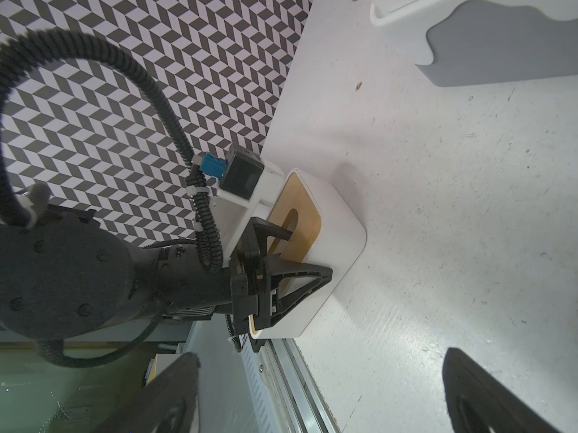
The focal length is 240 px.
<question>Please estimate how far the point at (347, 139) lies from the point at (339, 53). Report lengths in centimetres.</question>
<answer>16.4 centimetres</answer>
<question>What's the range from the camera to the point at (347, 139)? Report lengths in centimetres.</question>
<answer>30.9 centimetres</answer>
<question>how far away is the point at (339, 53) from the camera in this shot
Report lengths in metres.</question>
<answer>0.382 metres</answer>
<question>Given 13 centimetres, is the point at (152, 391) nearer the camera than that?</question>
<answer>yes</answer>
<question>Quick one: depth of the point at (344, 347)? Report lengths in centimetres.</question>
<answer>23.3 centimetres</answer>
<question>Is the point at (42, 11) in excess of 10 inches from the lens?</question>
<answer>yes</answer>
